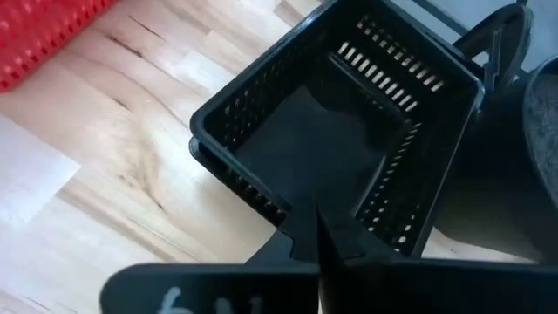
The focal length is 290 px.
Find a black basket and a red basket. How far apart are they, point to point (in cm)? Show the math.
Black basket: pixel (334, 125), depth ≈ 21.3 cm
Red basket: pixel (41, 23), depth ≈ 15.6 cm
Offset in the image plane ≈ 17.9 cm
Depth offset = 21.3 − 15.6 = 5.7 cm
Total distance = √(offset in the image plane² + depth offset²) = √(17.9² + 5.7²) = 18.8 cm
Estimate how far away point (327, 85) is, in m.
0.222
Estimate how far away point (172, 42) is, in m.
0.205
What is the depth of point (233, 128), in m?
0.163
